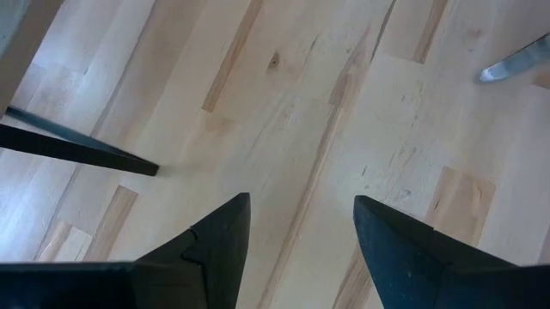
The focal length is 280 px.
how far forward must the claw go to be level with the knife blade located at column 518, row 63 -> About 15.3 cm
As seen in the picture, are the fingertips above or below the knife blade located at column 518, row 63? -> Below
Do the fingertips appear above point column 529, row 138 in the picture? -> No
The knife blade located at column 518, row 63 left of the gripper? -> No
